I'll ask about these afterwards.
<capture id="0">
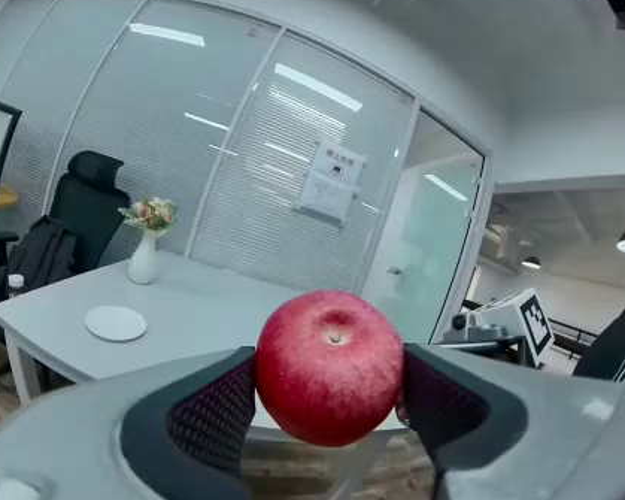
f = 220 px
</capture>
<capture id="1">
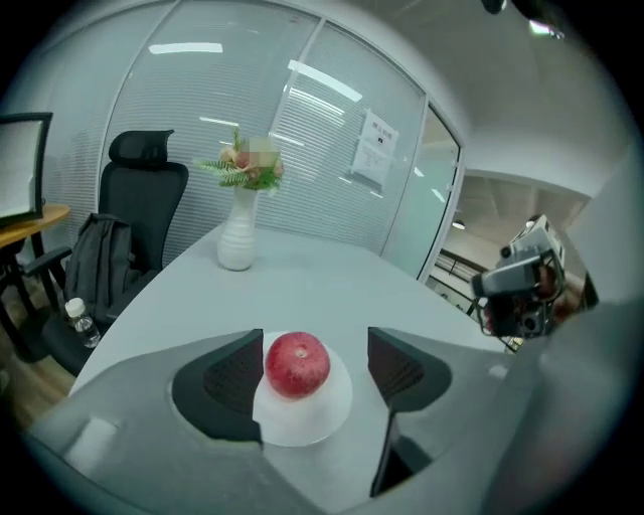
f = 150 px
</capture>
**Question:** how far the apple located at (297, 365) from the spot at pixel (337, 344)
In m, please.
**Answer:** Roughly 0.13m

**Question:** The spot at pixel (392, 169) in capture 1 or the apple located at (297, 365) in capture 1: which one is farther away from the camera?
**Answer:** The spot at pixel (392, 169) in capture 1

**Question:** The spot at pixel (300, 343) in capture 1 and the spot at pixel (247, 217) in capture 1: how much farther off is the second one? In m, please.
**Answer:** Roughly 0.19m

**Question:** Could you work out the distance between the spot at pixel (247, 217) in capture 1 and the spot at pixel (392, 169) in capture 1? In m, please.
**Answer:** Roughly 1.22m

